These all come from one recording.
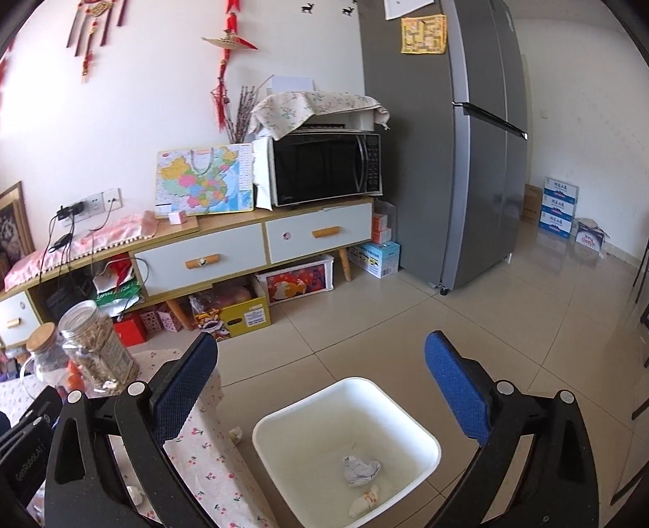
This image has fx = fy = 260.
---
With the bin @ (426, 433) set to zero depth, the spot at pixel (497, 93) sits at 19 inches.
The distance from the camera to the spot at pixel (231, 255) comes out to 34 inches.
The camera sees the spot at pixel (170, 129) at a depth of 32 inches.
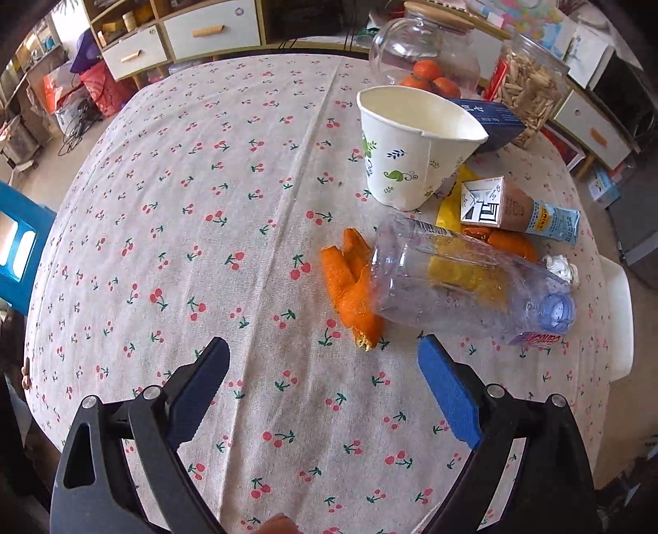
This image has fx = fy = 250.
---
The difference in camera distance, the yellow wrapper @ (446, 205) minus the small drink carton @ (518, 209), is 2 inches.
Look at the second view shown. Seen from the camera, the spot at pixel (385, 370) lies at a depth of 6 inches.
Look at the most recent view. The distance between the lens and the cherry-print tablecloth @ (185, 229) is 7 inches.
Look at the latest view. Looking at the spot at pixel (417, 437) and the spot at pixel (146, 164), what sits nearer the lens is the spot at pixel (417, 437).
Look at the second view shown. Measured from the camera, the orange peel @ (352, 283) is 6 inches away.
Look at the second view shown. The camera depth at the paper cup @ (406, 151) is 5 inches.
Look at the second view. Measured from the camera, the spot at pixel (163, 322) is 6 inches away.
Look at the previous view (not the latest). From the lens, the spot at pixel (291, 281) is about 42 inches away.
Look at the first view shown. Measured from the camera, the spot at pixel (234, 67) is 32 inches away.
